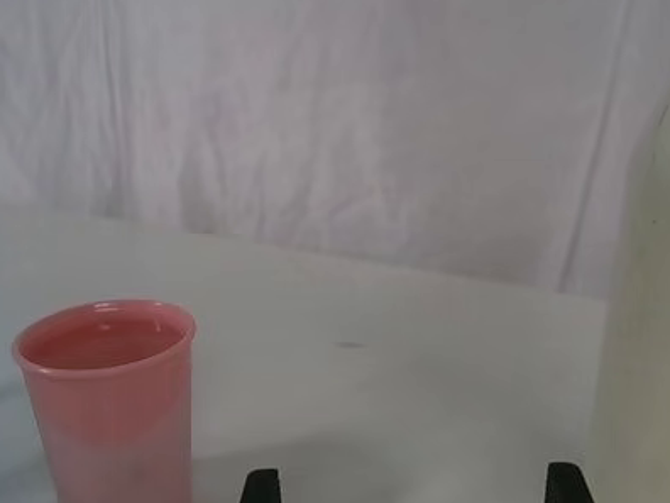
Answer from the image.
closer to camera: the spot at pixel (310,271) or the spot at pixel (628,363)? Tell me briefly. Should be the spot at pixel (628,363).
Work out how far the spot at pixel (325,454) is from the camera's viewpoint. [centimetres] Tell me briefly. 33.4 centimeters or so.
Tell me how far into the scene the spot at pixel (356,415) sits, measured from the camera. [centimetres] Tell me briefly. 36.6 centimeters from the camera.
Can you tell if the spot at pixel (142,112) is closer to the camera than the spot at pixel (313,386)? no
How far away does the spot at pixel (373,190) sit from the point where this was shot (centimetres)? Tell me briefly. 66.4 centimeters from the camera.
